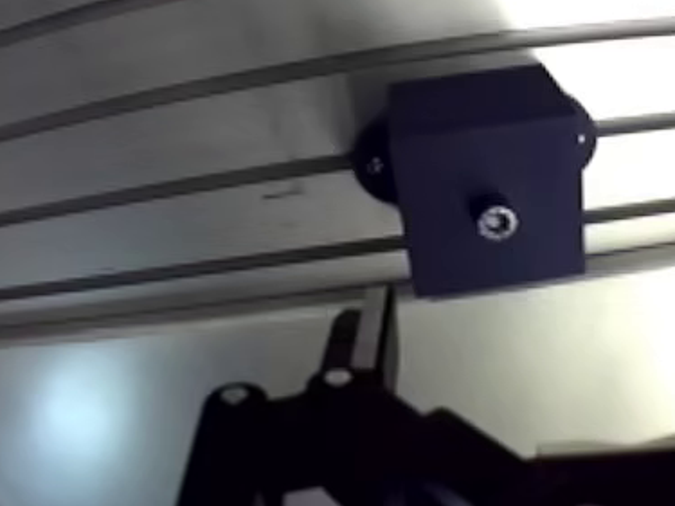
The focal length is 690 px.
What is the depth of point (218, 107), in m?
0.320
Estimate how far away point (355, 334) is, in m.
0.145
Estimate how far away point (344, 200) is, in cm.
34.9
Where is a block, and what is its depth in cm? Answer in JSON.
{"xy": [459, 146], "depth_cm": 26.3}
